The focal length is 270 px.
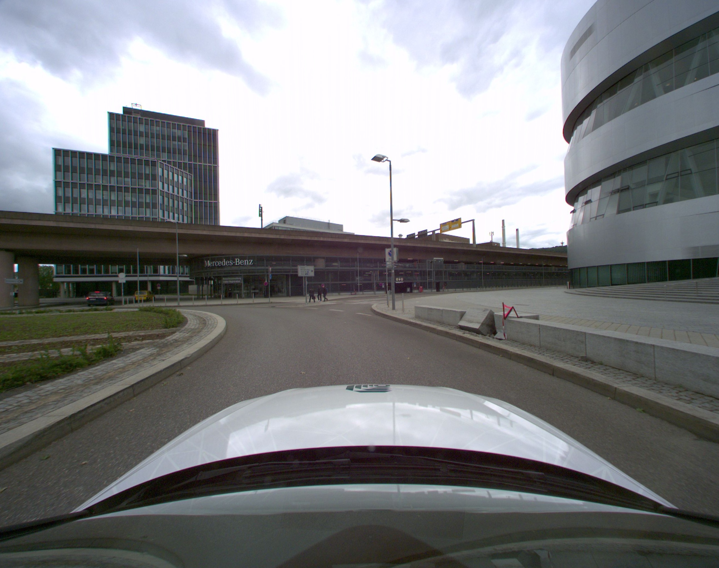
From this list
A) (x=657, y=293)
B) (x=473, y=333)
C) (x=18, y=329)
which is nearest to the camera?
(x=473, y=333)

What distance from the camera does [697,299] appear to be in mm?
17081

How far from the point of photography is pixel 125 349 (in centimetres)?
581

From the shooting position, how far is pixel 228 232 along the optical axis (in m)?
43.5

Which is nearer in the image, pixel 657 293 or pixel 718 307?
pixel 718 307

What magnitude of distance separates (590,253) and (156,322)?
199 feet

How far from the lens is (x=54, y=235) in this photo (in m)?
37.9

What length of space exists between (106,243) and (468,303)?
2013 inches

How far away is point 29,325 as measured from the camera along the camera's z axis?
30.2 feet

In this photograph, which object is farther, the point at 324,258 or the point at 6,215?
the point at 324,258

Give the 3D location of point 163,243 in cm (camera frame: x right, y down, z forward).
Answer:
(-3216, -622, 4309)

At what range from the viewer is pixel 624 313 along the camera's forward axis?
10.6 m

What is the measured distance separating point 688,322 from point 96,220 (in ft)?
181

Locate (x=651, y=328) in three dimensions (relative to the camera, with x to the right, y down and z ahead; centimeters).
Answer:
(762, 120, 714)

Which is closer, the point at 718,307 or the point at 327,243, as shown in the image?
the point at 718,307

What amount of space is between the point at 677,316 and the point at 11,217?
198ft

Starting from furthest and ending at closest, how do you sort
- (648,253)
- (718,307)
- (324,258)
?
1. (324,258)
2. (648,253)
3. (718,307)

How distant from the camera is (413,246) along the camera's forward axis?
62.1 metres

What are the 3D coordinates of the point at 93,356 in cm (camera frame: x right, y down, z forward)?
(-503, 137, 500)

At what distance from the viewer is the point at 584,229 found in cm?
4823

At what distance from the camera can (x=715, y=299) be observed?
1641cm

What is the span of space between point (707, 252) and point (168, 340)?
184ft

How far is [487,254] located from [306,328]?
7884 cm
